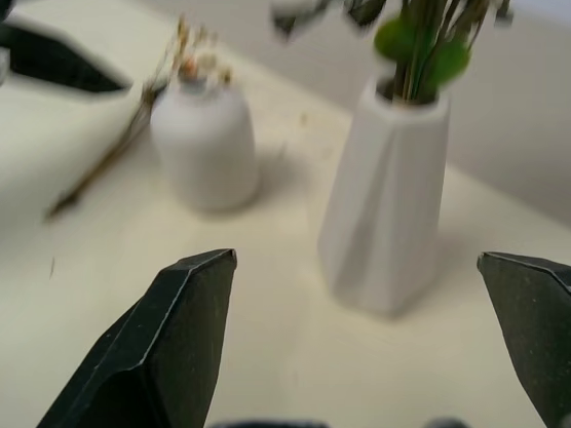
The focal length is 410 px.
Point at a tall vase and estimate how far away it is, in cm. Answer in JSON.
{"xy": [380, 227], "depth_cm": 22.0}
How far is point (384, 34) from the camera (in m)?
0.17
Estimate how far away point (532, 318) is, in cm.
8.1
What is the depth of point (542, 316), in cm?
7.7
